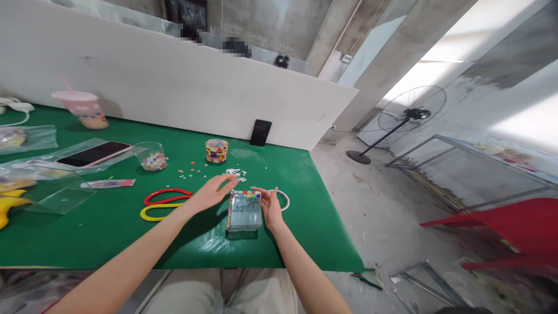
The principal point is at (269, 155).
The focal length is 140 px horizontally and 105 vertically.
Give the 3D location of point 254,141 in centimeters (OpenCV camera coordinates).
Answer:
(-7.3, -9.2, 66.8)

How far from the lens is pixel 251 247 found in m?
0.310

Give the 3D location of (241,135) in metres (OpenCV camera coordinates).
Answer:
(-0.131, -0.128, 0.648)

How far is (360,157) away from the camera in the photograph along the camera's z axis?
248.3cm

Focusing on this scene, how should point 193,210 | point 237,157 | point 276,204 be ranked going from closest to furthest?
point 193,210 → point 276,204 → point 237,157

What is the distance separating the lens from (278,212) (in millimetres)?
332

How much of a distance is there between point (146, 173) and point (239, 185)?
0.923ft

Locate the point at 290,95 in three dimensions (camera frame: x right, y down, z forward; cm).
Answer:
(8.1, -31.0, 53.3)

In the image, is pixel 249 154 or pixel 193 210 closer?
pixel 193 210

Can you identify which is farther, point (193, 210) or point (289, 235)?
point (289, 235)

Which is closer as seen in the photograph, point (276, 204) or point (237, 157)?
point (276, 204)

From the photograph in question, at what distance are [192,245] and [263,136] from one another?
0.544 meters

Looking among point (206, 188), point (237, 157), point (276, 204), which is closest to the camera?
point (206, 188)

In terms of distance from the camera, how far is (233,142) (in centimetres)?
65.4

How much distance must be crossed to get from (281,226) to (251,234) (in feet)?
0.266

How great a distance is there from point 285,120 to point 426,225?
2.108m

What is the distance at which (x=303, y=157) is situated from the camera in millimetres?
684

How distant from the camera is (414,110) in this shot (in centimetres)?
177.9

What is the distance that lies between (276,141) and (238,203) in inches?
17.91

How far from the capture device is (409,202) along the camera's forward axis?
1.738m

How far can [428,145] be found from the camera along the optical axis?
2.566 meters

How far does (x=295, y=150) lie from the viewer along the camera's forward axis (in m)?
0.734

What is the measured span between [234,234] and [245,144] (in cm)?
46.2
